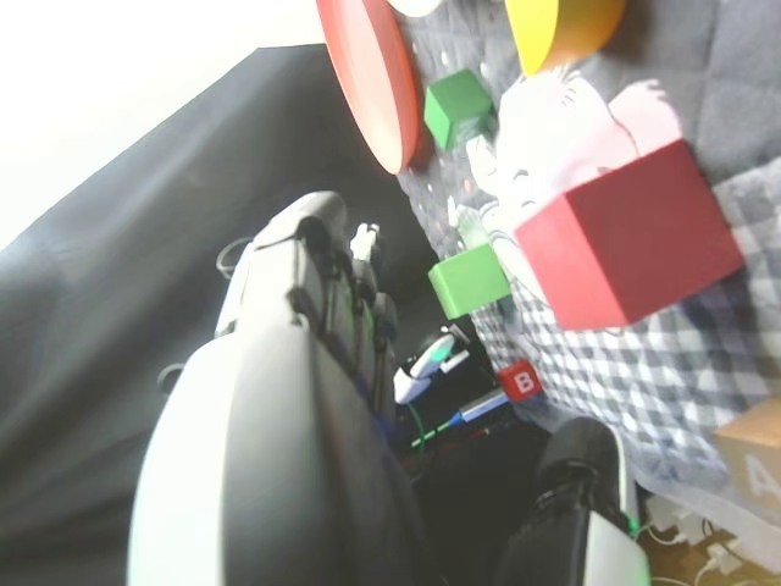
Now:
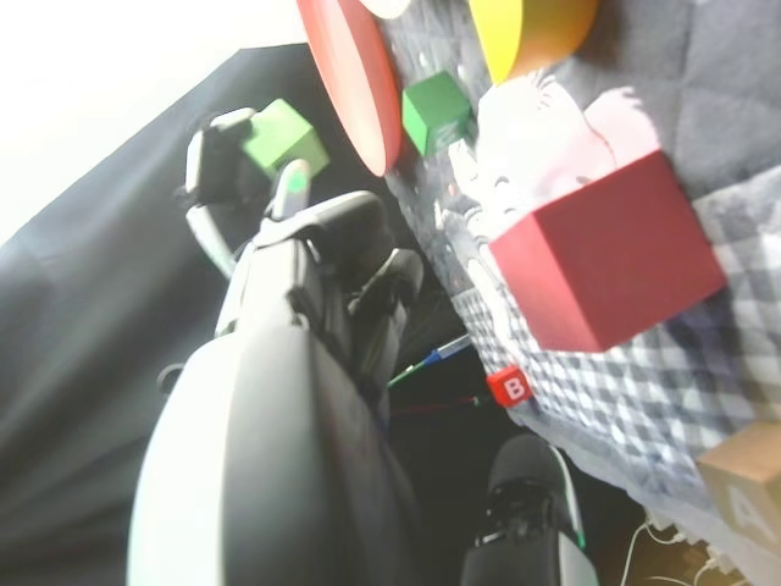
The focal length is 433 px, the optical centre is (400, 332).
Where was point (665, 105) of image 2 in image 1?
[689, 96]
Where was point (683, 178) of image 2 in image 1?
[705, 165]
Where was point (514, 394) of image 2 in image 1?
[523, 388]
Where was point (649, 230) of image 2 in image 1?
[672, 212]
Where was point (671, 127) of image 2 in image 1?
[694, 117]
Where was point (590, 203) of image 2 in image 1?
[617, 186]
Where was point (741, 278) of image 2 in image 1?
[758, 258]
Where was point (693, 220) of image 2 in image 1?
[713, 204]
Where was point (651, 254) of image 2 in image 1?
[673, 235]
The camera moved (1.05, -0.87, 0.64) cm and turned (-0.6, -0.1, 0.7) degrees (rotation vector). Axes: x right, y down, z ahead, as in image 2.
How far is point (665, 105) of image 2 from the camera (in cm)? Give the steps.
In image 1: (689, 96)
Lens distortion: too large to triangulate
Estimated depth ~ 9.7 cm
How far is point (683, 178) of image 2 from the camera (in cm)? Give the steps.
In image 1: (705, 165)
Lens distortion: too large to triangulate
Estimated depth ~ 10.3 cm
